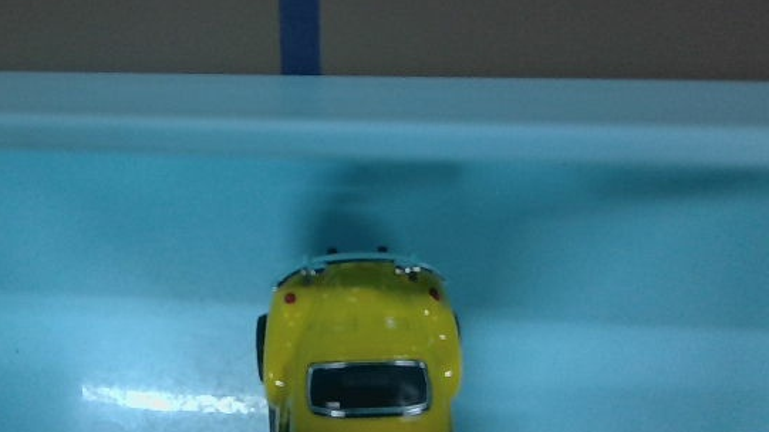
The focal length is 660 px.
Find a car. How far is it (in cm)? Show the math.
Position in the image: (360, 357)
Endpoints: (270, 414), (449, 414)
Size in the image = 449 - 270 = 179 px
Physical size ≈ 4.1 cm
Distance from the camera = focal length × physical size / size in the image = 660 × 4.1 / 179 = 15.1 cm
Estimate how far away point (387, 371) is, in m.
0.141
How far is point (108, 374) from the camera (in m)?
0.203
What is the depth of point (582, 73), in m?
0.158
